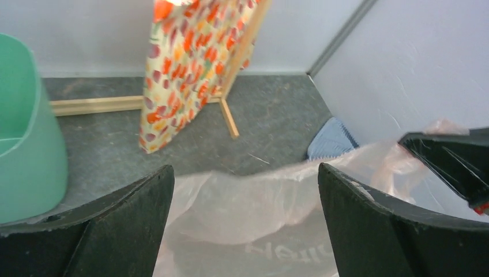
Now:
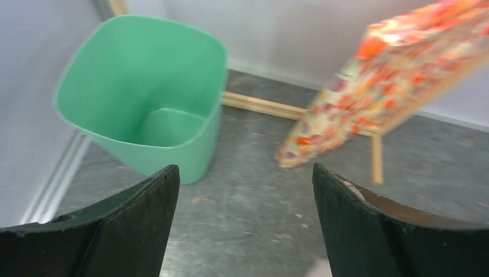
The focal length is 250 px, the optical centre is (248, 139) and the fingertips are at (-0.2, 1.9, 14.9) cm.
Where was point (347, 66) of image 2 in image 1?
[153, 31]
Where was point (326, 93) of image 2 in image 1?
[149, 63]
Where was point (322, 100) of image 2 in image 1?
[149, 70]
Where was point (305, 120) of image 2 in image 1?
[145, 95]
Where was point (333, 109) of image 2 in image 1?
[162, 76]
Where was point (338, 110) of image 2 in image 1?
[168, 76]
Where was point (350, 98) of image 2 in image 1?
[172, 63]
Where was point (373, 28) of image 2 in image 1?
out of view
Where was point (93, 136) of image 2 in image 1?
out of view
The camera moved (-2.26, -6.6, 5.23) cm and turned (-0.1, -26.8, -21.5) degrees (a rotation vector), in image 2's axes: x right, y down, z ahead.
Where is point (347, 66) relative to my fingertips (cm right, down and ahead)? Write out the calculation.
Match in image 1: (153, 31)
Lens distortion: small
Without the rotation = (153, 31) rotated by (0.1, 26.8, 21.5) degrees = (316, 28)
Shift in y = 28 - 66 = -38 px
Pixels from centre = 28 - 139 = -111 px
Depth = (focal length * move down - pixels from centre * move ahead) / shift = (250 * (-6.6) - (-111) * 5.23) / (-38) = (-1650 - (-580.53)) / (-38) = -1069.47 / (-38) = 28.1 cm
Right of the camera = (x - centre x) * depth / focal length = (347 - 248) * 28.1 / 250 = 11.1 cm
Down from the camera = (y - centre y) * depth / focal length = (66 - 139) * 28.1 / 250 = -8.2 cm
Offset = (right, down, depth) - fingertips = (11.1, -8.2, 28.1) - (-0.2, 1.9, 14.9) = (11.3, -10.1, 13.2) cm
Would the fingertips close on that exact spot? no
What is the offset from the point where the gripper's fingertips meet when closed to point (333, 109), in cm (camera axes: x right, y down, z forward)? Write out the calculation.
Match in image 1: (162, 76)
Lens distortion: small
Without the rotation = (162, 76) rotated by (0.1, 26.8, 21.5) degrees = (308, 72)
Shift in y = 72 - 109 = -37 px
Pixels from centre = 72 - 139 = -67 px
Depth = (focal length * move down - pixels from centre * move ahead) / shift = (250 * (-6.6) - (-67) * 5.23) / (-37) = (-1650 - (-350.41)) / (-37) = -1299.59 / (-37) = 35.1 cm
Right of the camera = (x - centre x) * depth / focal length = (333 - 248) * 35.1 / 250 = 11.9 cm
Down from the camera = (y - centre y) * depth / focal length = (109 - 139) * 35.1 / 250 = -4.2 cm
Offset = (right, down, depth) - fingertips = (11.9, -4.2, 35.1) - (-0.2, 1.9, 14.9) = (12.1, -6.1, 20.2) cm
Would the fingertips close on that exact spot? no
